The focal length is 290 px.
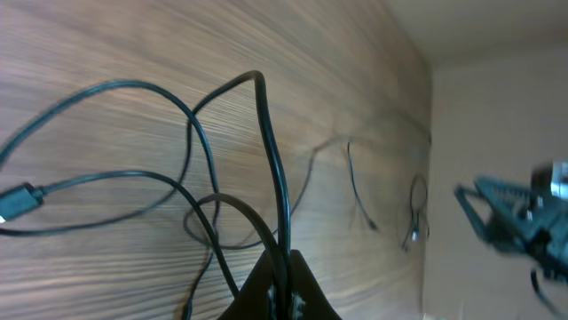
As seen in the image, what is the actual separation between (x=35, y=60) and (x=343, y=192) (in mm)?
442

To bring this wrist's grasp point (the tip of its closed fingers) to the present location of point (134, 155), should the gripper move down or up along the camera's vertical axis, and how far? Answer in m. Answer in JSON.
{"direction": "up", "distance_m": 0.039}

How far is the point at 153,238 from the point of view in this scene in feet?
0.860

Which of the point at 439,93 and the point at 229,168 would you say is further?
the point at 439,93

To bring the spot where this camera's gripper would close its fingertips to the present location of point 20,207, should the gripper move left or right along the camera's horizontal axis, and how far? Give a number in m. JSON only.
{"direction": "left", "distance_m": 0.179}

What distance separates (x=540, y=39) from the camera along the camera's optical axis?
28.48 inches

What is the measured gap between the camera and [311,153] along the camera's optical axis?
1.445ft

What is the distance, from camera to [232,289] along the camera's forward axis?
0.327 meters

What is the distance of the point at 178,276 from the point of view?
28.1cm

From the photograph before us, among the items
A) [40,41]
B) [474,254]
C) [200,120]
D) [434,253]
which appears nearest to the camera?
[40,41]

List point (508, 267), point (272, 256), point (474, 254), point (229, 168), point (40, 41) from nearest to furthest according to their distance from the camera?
1. point (272, 256)
2. point (40, 41)
3. point (229, 168)
4. point (508, 267)
5. point (474, 254)

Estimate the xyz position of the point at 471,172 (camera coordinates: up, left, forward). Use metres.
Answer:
(-0.033, -0.553, 0.845)

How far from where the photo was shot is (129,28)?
9.61 inches

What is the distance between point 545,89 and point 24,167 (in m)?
1.068

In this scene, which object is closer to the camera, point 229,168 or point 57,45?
point 57,45

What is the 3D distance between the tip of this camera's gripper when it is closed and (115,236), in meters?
0.203

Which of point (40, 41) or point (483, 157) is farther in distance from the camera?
point (483, 157)

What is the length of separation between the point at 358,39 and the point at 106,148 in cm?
48.3

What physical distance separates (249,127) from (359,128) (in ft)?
0.929

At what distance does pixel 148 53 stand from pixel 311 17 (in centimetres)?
27.0

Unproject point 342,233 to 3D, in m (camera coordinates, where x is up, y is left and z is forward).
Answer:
(-0.129, -0.102, 0.513)

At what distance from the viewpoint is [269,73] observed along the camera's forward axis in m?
0.372

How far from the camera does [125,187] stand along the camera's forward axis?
0.800ft

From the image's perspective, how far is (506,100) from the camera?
0.815 meters

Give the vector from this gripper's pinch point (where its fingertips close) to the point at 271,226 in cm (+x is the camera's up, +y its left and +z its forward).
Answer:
(-5.2, 1.7, 28.1)

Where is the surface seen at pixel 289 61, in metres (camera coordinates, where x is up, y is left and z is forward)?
(0.138, -0.007, 0.400)

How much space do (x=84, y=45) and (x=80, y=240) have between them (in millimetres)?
150
